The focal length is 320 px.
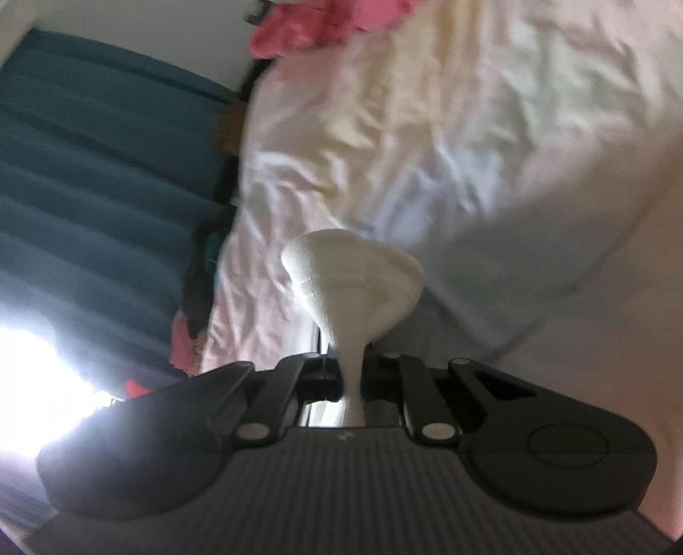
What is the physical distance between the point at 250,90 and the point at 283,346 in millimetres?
1380

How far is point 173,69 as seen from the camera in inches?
53.74

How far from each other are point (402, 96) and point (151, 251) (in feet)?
4.970

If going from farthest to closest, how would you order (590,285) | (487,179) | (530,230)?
(487,179) > (530,230) > (590,285)

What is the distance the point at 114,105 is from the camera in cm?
121.9

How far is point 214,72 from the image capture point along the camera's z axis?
1408 mm

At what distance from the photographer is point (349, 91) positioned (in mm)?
378

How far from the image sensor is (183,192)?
4.794 feet

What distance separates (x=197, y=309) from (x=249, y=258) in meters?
0.867

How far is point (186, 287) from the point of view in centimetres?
128.7

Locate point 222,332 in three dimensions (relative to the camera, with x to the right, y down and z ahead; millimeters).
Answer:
(-216, 106, 519)

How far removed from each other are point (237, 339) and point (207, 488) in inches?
18.52

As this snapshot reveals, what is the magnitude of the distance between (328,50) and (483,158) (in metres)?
0.467

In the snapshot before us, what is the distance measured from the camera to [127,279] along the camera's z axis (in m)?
1.320

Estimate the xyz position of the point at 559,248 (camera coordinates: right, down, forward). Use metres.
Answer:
(0.118, -0.013, 0.144)

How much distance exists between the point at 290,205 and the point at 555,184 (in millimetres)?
343

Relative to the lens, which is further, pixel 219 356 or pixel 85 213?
pixel 85 213

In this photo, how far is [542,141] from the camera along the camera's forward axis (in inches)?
6.30

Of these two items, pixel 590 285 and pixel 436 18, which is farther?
pixel 436 18

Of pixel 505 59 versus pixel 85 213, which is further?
pixel 85 213

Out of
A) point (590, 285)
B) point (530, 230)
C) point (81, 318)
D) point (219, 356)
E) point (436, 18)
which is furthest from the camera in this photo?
point (81, 318)

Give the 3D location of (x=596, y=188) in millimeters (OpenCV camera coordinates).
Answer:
(137, -46, 127)

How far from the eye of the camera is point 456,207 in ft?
0.695
